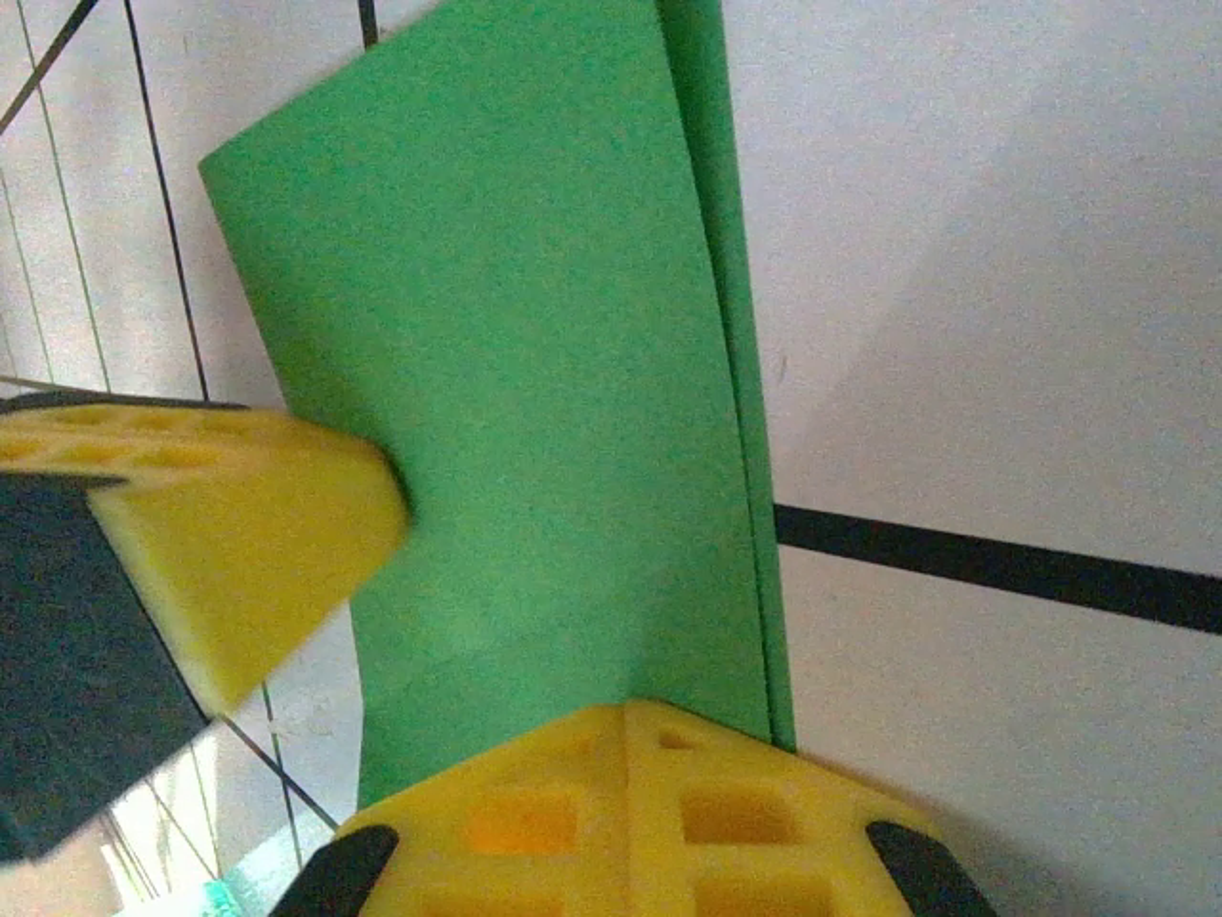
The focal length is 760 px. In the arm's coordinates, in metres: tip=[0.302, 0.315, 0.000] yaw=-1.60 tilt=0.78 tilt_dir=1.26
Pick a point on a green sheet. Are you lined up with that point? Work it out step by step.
Green sheet: at (464, 228)
Spot straight below the gripper: (627, 745)
Error right in the picture ≈ -0.014 m
Error up in the picture ≈ 0.062 m
Picture right, in the arm's axes = (cos(yaw), sin(yaw)) = (cos(-1.60), sin(-1.60)) = (-0.029, -1.000)
Picture up, in the arm's axes = (-sin(yaw), cos(yaw)) = (1.000, -0.029)
Move = error right × picture right + error up × picture up = -0.014 × (-0.029, -1.000) + 0.062 × (1.000, -0.029) = (0.062, 0.012) m
Target = tip + move = (0.302, 0.315) + (0.062, 0.012) = (0.364, 0.327) m
Distance to move = √(0.062² + 0.012²) = 0.063 m
Lined up (within 0.02 m)? 0.063 ≥ 0.02, so no
